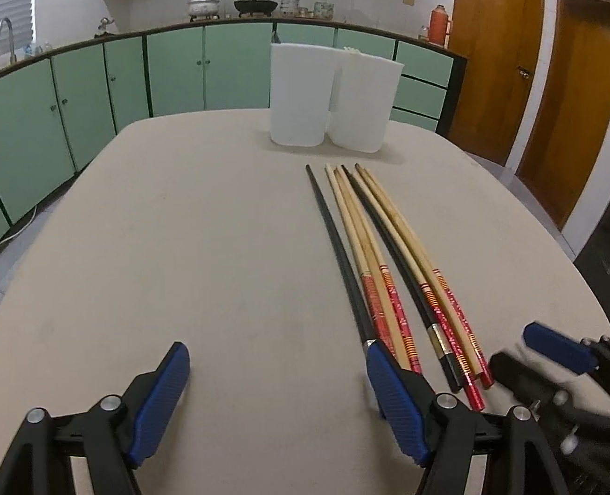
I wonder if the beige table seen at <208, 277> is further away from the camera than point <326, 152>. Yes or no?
no
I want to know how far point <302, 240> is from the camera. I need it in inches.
Close to 7.8in.
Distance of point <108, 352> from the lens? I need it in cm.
About 11.6cm from the camera.
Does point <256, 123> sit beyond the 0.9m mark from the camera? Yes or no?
no
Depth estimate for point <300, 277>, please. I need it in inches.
That's 6.8in.
